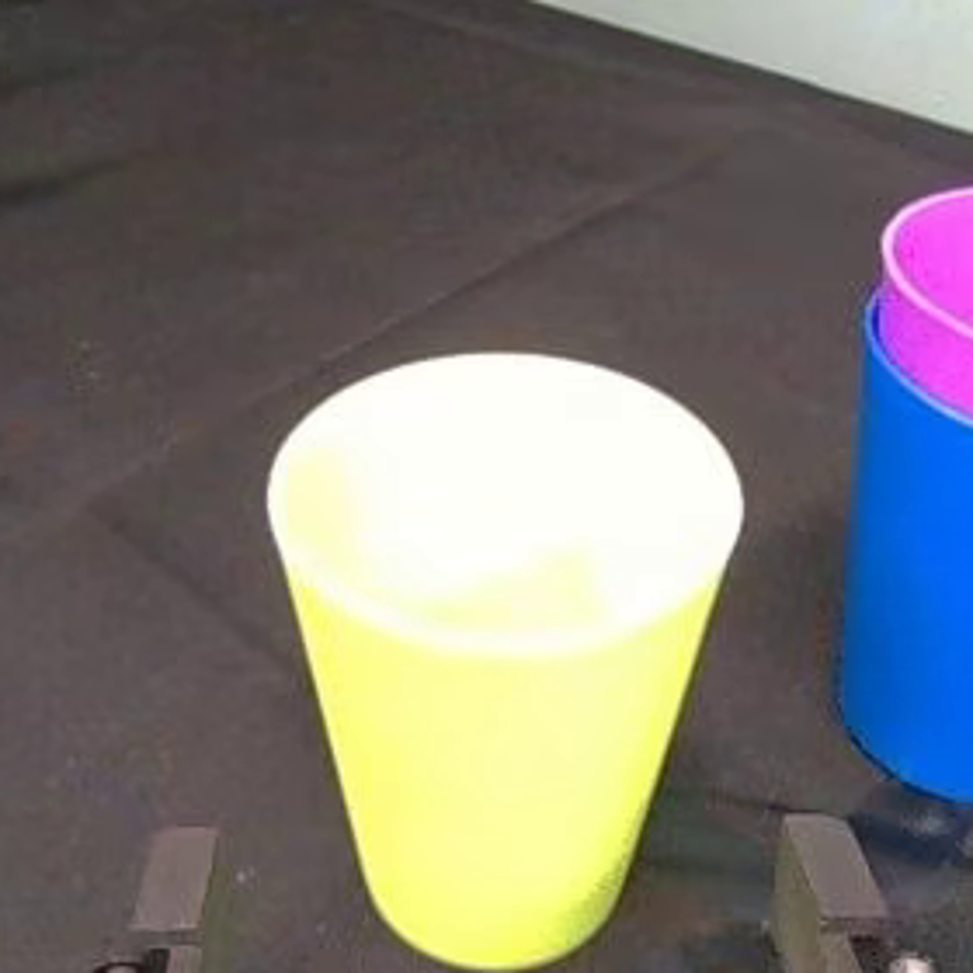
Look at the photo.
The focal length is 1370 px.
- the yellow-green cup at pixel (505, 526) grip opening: 2.1 in.
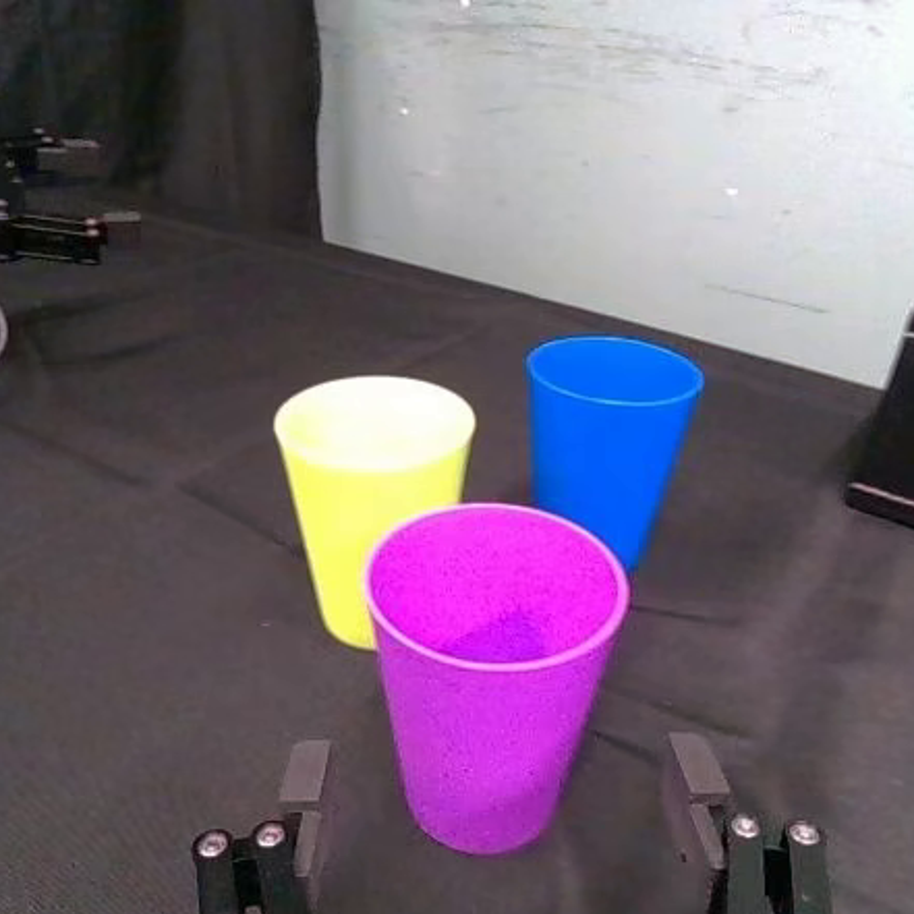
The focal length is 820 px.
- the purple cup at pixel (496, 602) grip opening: 2.1 in.
